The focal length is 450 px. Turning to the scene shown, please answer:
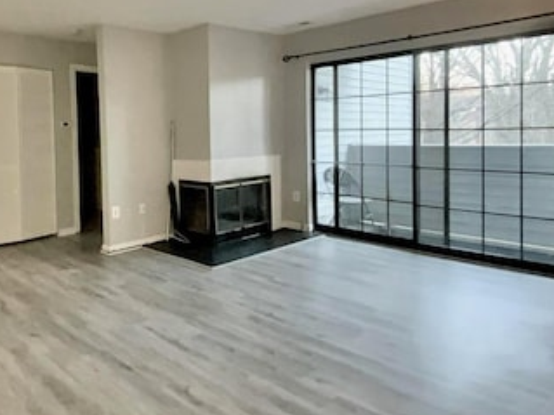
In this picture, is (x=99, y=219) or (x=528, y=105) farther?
(x=99, y=219)

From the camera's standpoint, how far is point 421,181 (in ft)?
17.7

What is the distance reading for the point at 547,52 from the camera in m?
4.63

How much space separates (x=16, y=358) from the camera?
2.52 metres

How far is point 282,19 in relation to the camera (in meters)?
5.10

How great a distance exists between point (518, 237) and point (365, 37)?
8.23ft

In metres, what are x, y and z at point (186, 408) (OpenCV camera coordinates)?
(-0.46, 0.94, 2.25)

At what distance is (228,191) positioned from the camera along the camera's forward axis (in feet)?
17.7

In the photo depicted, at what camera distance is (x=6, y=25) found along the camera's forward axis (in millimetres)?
4210

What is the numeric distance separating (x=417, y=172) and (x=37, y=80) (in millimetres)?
4502

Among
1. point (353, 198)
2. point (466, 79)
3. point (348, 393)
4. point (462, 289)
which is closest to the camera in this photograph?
point (348, 393)

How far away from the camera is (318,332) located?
3186 millimetres

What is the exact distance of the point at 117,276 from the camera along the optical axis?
405cm

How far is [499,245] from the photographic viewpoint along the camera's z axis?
5.20 metres

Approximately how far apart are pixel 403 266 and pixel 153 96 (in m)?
3.24

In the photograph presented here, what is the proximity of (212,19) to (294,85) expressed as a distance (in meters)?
1.56

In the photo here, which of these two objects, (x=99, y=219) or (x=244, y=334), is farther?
(x=99, y=219)

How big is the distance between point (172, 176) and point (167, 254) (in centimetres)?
113

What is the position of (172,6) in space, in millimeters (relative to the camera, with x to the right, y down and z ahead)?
(-1021, -1977, 4110)

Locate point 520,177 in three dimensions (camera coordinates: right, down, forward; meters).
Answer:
(2.20, -0.34, 4.98)

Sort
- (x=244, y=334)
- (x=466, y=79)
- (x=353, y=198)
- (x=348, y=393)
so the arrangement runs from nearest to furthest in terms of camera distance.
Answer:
(x=348, y=393) → (x=244, y=334) → (x=466, y=79) → (x=353, y=198)

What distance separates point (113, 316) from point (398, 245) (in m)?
3.38

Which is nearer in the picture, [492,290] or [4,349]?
[4,349]
